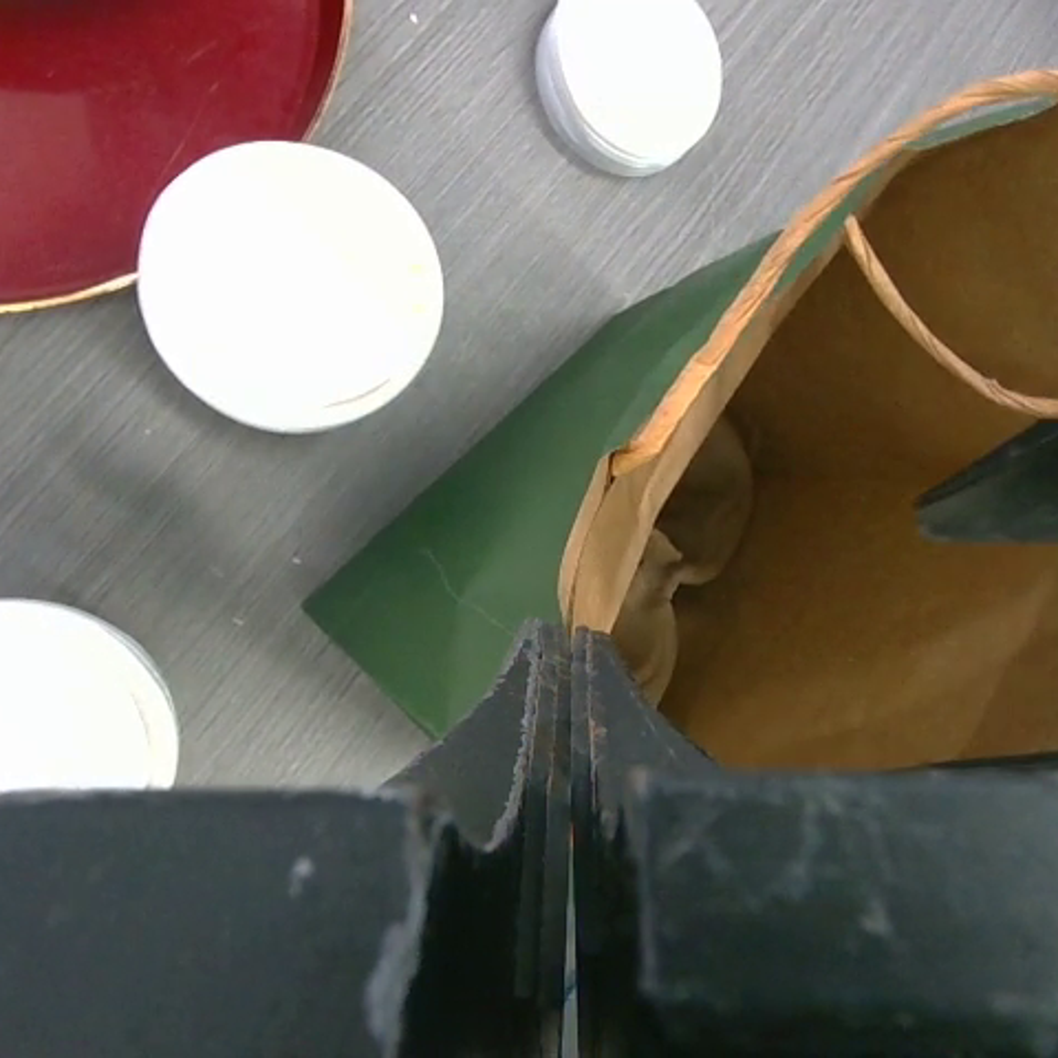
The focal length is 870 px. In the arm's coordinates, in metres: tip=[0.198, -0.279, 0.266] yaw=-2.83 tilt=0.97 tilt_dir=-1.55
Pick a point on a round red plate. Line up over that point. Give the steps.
Round red plate: at (38, 120)
Where the gripper would land: (369, 595)
Offset right in the image ≈ -0.120 m
Offset up in the image ≈ 0.182 m
Image right, in the arm's axes = (cos(yaw), sin(yaw)) = (cos(-2.83), sin(-2.83)) = (-0.952, -0.307)
Image up, in the arm's axes = (-sin(yaw), cos(yaw)) = (0.307, -0.952)
Move = offset right * image right + offset up * image up = -0.120 * (-0.952, -0.307) + 0.182 * (0.307, -0.952) = (0.170, -0.136) m
New position = tip + move = (0.198, -0.279) + (0.170, -0.136) = (0.368, -0.415) m
Length of the move = sqrt(0.170^2 + (-0.136)^2) = 0.218 m
Lined up already (within 0.02 m)? 0.218 >= 0.02, so no
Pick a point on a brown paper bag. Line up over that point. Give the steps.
Brown paper bag: at (821, 638)
Where the gripper would land: (369, 595)
Offset right in the image ≈ 0.149 m
Offset up in the image ≈ -0.016 m
Image right, in the arm's axes = (cos(yaw), sin(yaw)) = (cos(-2.83), sin(-2.83)) = (-0.952, -0.307)
Image up, in the arm's axes = (-sin(yaw), cos(yaw)) = (0.307, -0.952)
Move = offset right * image right + offset up * image up = 0.149 * (-0.952, -0.307) + (-0.016) * (0.307, -0.952) = (-0.147, -0.031) m
New position = tip + move = (0.198, -0.279) + (-0.147, -0.031) = (0.051, -0.310) m
Length of the move = sqrt((-0.147)^2 + (-0.031)^2) = 0.150 m
Lined up already (within 0.02 m)? 0.150 >= 0.02, so no
